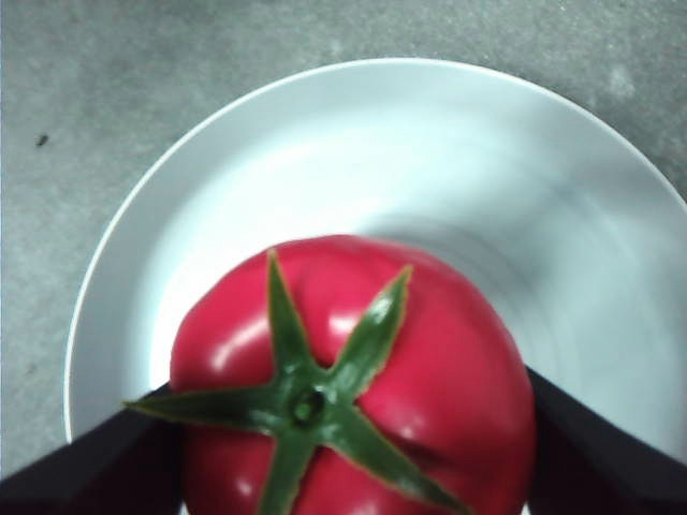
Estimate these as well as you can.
closer: the surface at (110, 239) or the surface at (368, 477) - the surface at (368, 477)
the surface at (664, 212) depth value - 13.1 centimetres
extra camera distance the surface at (282, 203) compared to the surface at (277, 475) - 7.3 centimetres
the surface at (322, 408) depth estimate - 8.1 centimetres
the surface at (54, 420) z-depth - 16.1 centimetres
est. distance the surface at (110, 239) to the surface at (664, 212) - 15.6 centimetres
